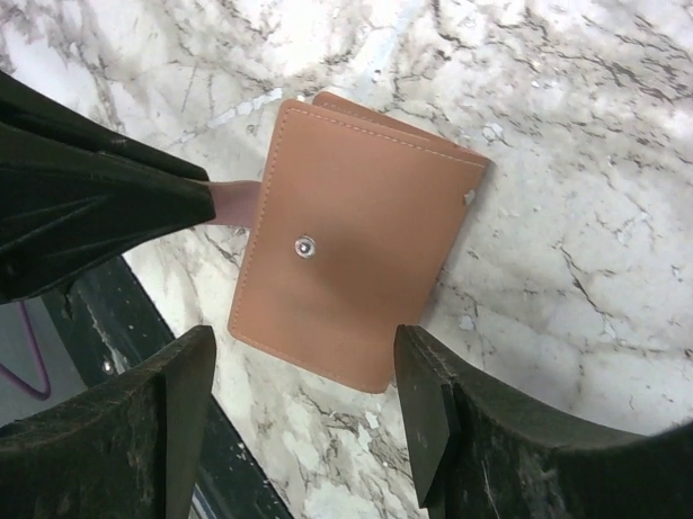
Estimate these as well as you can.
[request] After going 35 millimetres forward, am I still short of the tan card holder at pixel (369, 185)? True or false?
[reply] true
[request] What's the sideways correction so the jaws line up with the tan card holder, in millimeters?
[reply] 23 to the right
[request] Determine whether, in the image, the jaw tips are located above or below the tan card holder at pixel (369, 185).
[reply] below
